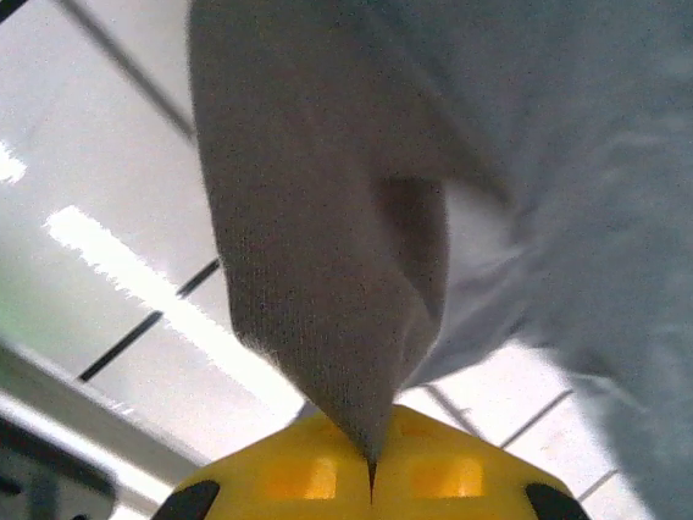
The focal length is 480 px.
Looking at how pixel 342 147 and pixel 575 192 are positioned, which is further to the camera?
pixel 575 192

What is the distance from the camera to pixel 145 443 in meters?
0.210

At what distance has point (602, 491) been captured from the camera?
33.2 centimetres

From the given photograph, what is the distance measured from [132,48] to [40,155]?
0.045 m

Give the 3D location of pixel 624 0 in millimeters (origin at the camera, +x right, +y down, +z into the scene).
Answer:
(113, -105, 189)

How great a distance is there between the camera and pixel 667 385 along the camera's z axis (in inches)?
11.95

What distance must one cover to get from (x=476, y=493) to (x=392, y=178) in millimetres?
135

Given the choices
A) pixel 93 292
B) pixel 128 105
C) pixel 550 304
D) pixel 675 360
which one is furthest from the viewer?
pixel 675 360

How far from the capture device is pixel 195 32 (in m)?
0.154

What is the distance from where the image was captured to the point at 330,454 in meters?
0.072

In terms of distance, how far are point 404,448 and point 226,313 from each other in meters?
0.136

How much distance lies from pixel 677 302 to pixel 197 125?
274mm

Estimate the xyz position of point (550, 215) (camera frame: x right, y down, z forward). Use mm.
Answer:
(95, -21, 220)

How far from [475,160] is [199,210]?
0.112m

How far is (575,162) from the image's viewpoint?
21.1 cm

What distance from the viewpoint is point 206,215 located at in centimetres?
17.9

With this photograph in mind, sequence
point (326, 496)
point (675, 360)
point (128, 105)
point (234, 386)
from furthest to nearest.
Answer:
point (675, 360) > point (234, 386) > point (128, 105) > point (326, 496)

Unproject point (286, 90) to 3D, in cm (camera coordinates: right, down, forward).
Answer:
(-2.0, -5.7, 16.3)

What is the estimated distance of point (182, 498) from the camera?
61mm

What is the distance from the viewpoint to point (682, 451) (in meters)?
0.343

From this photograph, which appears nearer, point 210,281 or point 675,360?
point 210,281

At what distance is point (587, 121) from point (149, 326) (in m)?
0.201

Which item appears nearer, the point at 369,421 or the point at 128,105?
the point at 369,421
